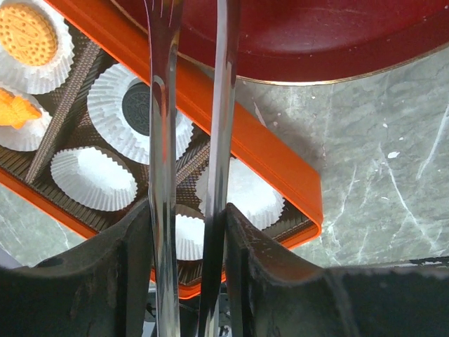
In the camera view, which horizontal direction from the gripper is the orange cookie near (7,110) in? Format: JSON
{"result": "left"}
Versus the orange cookie, is the dark round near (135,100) further right or further left in the image? Format: JSON
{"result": "right"}
Would a 73 millimetres advance along the gripper axis move the fingertips beyond the level of the dark round? Format: JSON
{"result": false}
